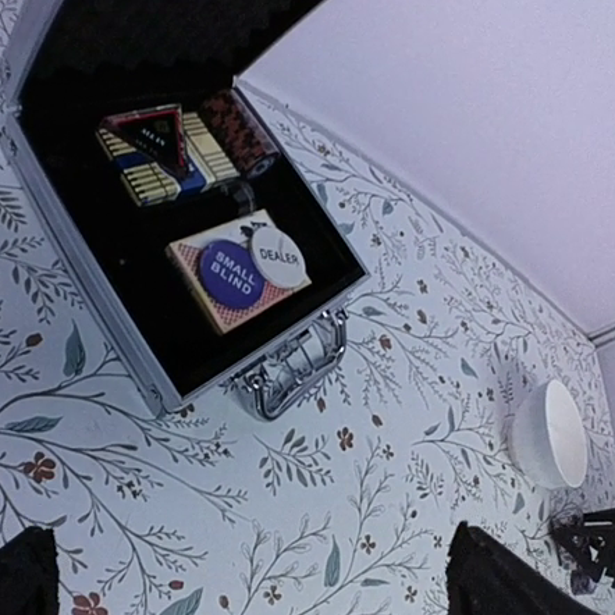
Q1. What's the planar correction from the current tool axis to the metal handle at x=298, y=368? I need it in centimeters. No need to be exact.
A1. right by 3 cm; down by 9 cm

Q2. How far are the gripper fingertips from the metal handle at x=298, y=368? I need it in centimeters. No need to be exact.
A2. 24 cm

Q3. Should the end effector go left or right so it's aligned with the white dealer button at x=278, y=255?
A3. right

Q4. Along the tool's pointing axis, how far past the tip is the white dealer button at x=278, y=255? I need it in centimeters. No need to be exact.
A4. 24 cm

